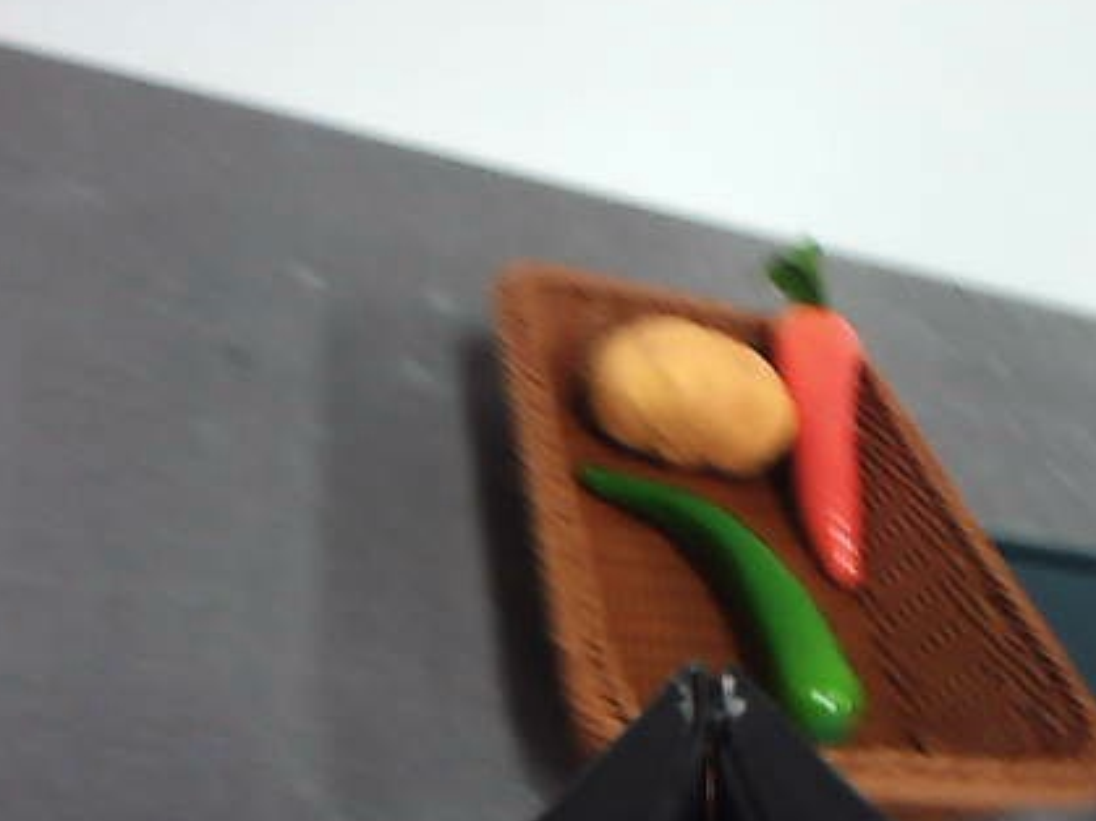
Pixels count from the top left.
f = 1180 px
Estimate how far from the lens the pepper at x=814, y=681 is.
40.5 cm
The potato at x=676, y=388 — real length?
9.6 cm
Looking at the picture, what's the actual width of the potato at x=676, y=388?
6.0 cm
